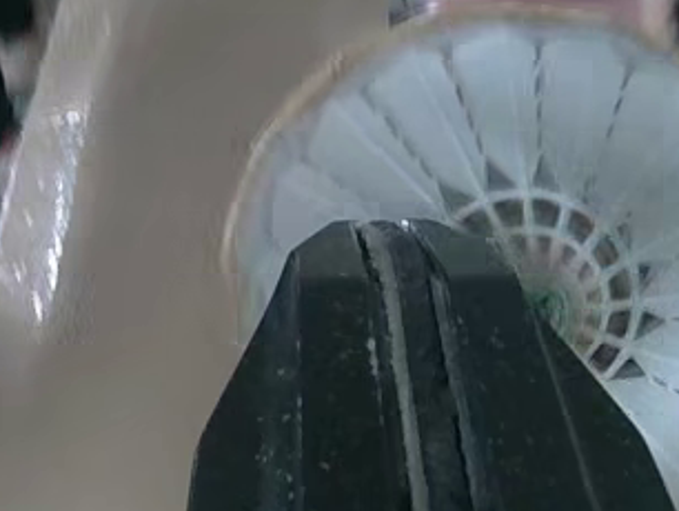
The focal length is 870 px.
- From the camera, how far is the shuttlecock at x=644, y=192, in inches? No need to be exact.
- 5in.
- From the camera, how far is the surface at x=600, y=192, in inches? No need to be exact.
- 5in.
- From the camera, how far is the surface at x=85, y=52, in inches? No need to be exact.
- 13in.
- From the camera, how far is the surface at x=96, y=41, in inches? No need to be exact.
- 13in.
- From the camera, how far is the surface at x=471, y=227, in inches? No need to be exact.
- 5in.
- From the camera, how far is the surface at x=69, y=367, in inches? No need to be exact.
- 11in.
